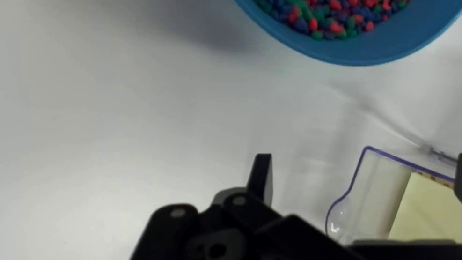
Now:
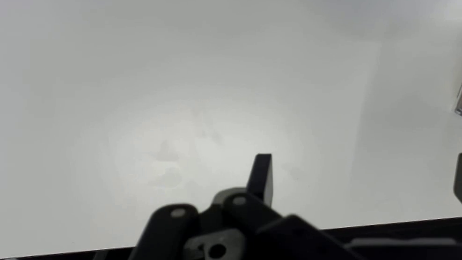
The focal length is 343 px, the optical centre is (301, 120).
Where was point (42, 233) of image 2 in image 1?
out of view
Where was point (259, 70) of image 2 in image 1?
[73, 218]
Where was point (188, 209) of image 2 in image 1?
on the gripper
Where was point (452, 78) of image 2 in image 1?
[387, 215]
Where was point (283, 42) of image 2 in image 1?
[121, 173]
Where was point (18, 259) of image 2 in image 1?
out of view
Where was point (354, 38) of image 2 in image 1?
[244, 165]
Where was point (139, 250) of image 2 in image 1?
on the gripper
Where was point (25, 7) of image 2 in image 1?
out of view
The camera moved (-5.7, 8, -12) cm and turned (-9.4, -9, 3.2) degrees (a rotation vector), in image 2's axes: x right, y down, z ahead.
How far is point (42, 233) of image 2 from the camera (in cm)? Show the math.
Same point in image 1: out of view, so can't triangulate
Estimated depth: about 36.8 cm
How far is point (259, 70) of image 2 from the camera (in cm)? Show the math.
Same point in image 1: (73, 218)
Lens distortion: small
Without the rotation = (73, 218) rotated by (9.4, 9, -3.2) degrees = (153, 163)
Disparity in x = 153 - 259 = -106 px
Pixels from centre = 153 - 301 = -148 px
Depth = (focal length * move right - pixels from centre * move ahead) / disparity = (343 * (-5.7) - (-148) * (-12)) / (-106) = (-1955.1 - 1776) / (-106) = -3731.1 / (-106) = 35.2 cm
